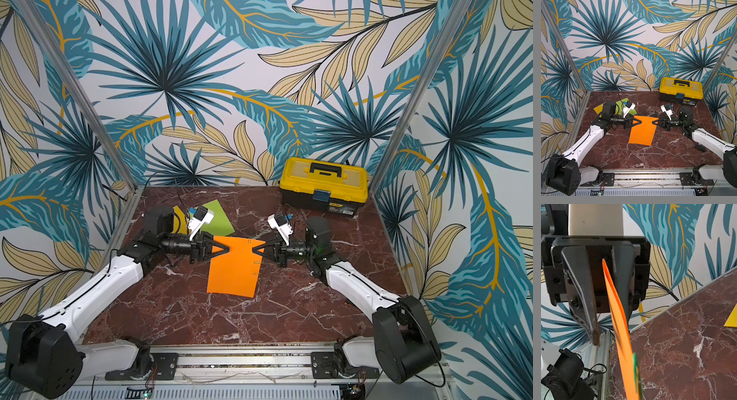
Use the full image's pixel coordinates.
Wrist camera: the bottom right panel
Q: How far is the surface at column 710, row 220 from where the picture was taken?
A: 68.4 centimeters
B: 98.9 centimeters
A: A
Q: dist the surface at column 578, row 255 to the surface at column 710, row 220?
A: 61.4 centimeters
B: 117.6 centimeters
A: A
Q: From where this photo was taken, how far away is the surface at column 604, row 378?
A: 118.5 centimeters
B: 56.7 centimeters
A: B
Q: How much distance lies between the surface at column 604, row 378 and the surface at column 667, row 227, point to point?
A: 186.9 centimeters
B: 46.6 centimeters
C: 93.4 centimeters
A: B
